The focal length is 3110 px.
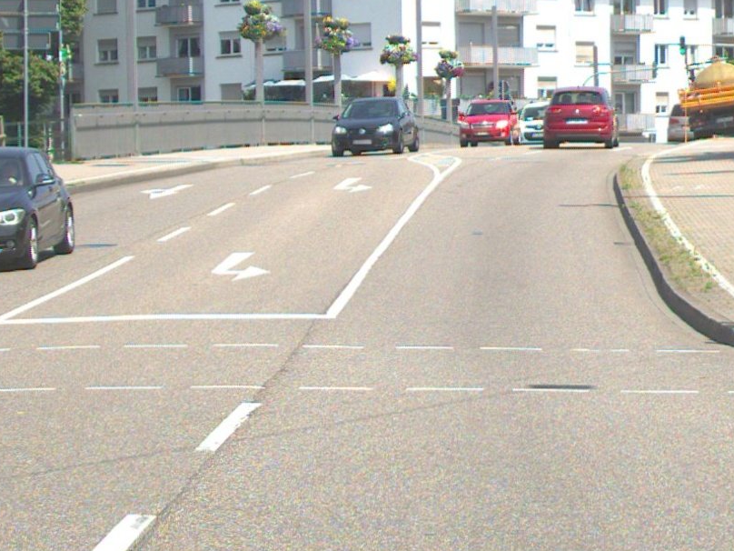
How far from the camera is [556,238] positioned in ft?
135

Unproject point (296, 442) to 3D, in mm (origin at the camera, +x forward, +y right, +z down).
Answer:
(17305, -388, 916)

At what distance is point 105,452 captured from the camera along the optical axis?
1678 centimetres

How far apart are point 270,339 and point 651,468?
10.2 metres

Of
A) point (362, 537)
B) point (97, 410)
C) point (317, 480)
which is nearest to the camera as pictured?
point (362, 537)

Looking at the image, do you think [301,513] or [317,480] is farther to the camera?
[317,480]

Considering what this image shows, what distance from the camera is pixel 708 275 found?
32704mm

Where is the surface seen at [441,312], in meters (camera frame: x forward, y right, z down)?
(29.37, 0.71, 0.34)

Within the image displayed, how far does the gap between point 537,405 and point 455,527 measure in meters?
6.32

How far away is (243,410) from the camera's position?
19.4 metres

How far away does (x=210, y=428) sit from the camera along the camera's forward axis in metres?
18.0

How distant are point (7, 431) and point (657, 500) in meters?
4.98

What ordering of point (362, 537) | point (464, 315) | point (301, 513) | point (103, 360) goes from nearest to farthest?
point (362, 537), point (301, 513), point (103, 360), point (464, 315)

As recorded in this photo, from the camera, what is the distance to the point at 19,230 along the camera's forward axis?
121ft

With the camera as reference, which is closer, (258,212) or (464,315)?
(464,315)

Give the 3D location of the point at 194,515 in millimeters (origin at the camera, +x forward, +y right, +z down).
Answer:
(13827, -759, 1049)

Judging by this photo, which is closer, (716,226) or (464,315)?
(464,315)

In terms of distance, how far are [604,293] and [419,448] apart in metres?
15.4

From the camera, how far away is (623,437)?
693 inches

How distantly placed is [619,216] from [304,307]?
1721 centimetres

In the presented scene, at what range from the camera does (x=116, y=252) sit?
131 ft

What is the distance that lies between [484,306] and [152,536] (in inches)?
669

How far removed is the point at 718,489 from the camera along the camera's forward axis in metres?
14.9
